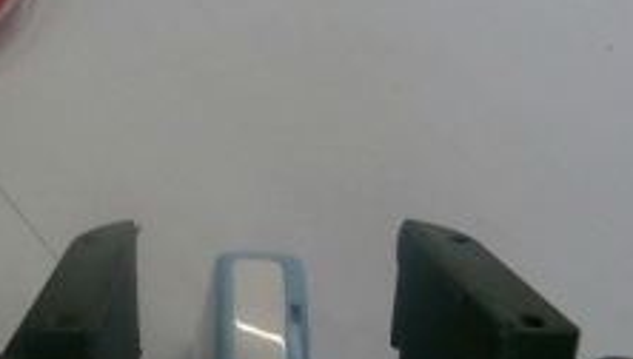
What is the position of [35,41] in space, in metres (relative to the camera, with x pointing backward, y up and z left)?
(-0.185, 0.043, 0.087)

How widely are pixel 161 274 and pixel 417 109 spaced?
0.307 ft

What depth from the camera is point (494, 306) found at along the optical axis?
7.8 cm

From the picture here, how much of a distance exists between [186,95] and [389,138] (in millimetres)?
61

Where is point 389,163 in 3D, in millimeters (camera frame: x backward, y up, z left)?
(-186, 4, -20)

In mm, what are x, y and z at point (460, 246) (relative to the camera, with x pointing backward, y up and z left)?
(-95, -10, -21)

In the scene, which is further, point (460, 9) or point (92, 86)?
point (460, 9)

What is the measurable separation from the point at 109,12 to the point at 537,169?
0.139m

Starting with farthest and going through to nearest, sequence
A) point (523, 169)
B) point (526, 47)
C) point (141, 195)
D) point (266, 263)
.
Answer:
1. point (526, 47)
2. point (523, 169)
3. point (141, 195)
4. point (266, 263)

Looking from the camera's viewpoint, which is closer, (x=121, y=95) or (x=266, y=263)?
(x=266, y=263)

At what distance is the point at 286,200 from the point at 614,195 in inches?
3.77

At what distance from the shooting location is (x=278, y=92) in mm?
191

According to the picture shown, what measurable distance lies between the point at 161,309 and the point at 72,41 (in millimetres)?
92

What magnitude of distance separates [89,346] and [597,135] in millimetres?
180

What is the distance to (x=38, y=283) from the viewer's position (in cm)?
14.7

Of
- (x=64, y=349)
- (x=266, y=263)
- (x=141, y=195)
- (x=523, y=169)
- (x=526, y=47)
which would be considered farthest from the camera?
(x=526, y=47)

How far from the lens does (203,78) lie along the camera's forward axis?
18.9cm

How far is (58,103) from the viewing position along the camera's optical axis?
0.574 ft

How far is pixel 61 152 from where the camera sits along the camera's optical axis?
0.550 ft

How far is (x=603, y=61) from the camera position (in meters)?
0.222

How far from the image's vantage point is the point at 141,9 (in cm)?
19.8

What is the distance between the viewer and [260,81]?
0.632 ft

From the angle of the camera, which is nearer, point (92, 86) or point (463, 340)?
point (463, 340)
